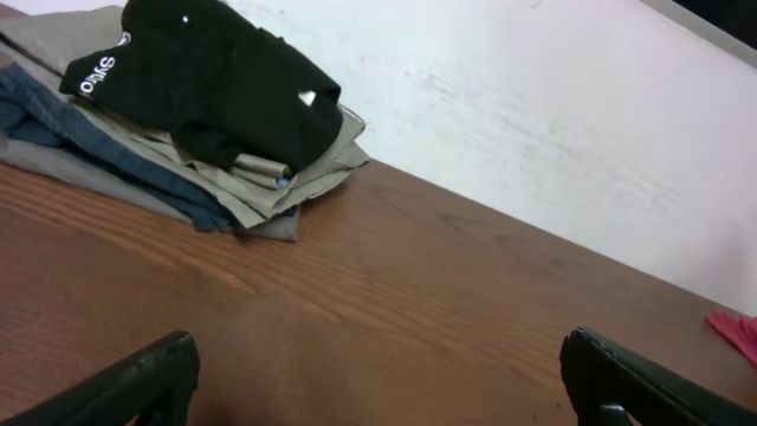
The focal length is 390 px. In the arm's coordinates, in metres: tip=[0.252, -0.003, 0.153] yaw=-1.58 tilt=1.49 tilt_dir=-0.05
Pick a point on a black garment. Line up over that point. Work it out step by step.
Black garment: pixel (201, 76)
Spot straight below the gripper: below the picture
Gap right in the picture ~ -0.143 m
Gap up in the picture ~ 0.277 m
Picture right, in the arm's axes = (cos(yaw), sin(yaw)) = (cos(-1.58), sin(-1.58)) = (-0.009, -1.000)
Picture up, in the arm's axes = (-sin(yaw), cos(yaw)) = (1.000, -0.009)
Move = gap right * picture right + gap up * picture up = -0.143 * (-0.009, -1.000) + 0.277 * (1.000, -0.009) = (0.278, 0.141) m
New position = tip + move = (0.252, -0.003) + (0.278, 0.141) = (0.530, 0.138) m
Distance to move = sqrt(0.278**2 + 0.141**2) = 0.312 m
Already lined up (within 0.02 m)? 0.312 >= 0.02, so no
